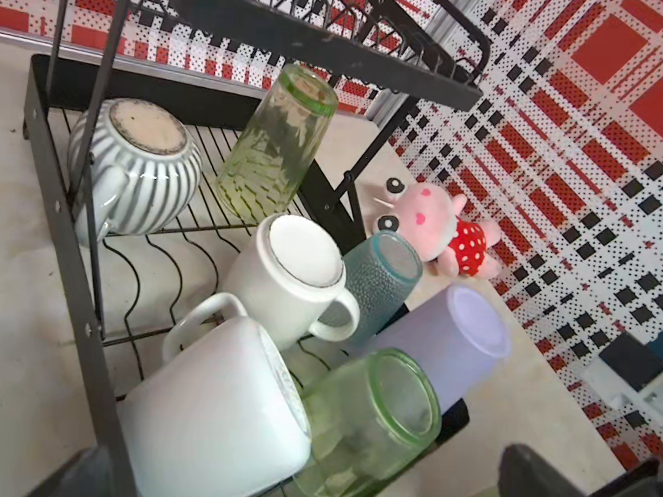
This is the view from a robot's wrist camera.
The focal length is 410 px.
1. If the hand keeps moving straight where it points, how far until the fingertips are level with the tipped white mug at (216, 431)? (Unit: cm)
8.5 cm
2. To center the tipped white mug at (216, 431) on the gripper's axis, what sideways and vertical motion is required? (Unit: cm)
Left 4.4 cm and down 9.3 cm
